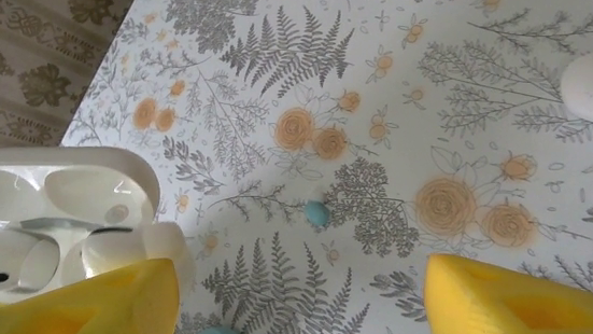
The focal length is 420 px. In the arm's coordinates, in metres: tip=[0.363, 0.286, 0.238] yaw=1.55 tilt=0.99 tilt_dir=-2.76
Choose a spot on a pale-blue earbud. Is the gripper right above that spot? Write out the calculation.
Pale-blue earbud: at (316, 213)
Going straight down, the gripper lands at: (477, 298)
Offset right in the picture: about -0.106 m
Offset up in the picture: about 0.066 m
Picture right, in the arm's axes = (cos(yaw), sin(yaw)) = (cos(1.55), sin(1.55)) = (0.021, 1.000)
Picture up, in the arm's axes = (-sin(yaw), cos(yaw)) = (-1.000, 0.021)
Move = offset right * picture right + offset up * picture up = -0.106 * (0.021, 1.000) + 0.066 * (-1.000, 0.021) = (-0.068, -0.105) m
Goal = tip + move = (0.363, 0.286) + (-0.068, -0.105) = (0.295, 0.181) m
Distance to move = sqrt((-0.068)^2 + (-0.105)^2) = 0.125 m
Lined up (within 0.02 m)? 0.125 >= 0.02, so no
